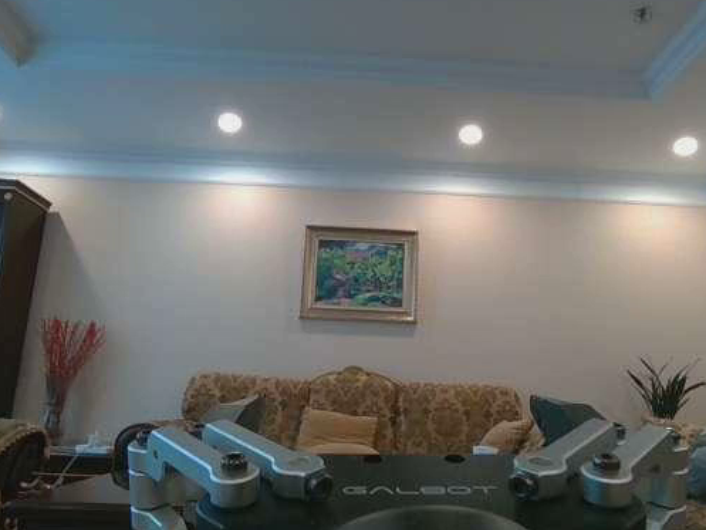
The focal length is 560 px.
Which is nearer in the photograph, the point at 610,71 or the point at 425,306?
the point at 610,71

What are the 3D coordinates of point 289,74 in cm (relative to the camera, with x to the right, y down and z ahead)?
(-33.9, -102.1, 300.8)

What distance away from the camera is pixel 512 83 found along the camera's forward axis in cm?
301.3

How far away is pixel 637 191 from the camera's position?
12.947ft

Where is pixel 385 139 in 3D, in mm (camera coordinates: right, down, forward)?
(220, -828, 3690)

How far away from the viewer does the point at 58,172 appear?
3.945 meters

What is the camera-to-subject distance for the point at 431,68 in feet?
9.891

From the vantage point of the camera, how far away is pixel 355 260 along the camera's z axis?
149.23 inches

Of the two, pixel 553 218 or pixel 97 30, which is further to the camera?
pixel 553 218

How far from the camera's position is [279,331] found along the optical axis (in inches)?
144.24

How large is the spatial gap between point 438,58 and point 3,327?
3.009 meters

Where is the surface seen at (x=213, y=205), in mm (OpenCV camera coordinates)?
(-960, -414, 3897)

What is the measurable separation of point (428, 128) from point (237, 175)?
4.481ft

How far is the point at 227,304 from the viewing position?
3.708 m

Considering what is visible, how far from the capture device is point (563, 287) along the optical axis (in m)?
3.767

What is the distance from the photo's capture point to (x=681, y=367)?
11.866ft

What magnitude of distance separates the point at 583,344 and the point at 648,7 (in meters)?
2.069

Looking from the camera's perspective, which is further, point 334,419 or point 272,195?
point 272,195

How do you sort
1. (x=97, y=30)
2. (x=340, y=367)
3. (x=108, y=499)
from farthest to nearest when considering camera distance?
(x=340, y=367)
(x=97, y=30)
(x=108, y=499)

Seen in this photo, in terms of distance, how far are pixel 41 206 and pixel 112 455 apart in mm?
1952

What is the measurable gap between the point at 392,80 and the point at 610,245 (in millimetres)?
2005

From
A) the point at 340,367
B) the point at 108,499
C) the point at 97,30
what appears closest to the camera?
the point at 108,499

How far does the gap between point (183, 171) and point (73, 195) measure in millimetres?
774
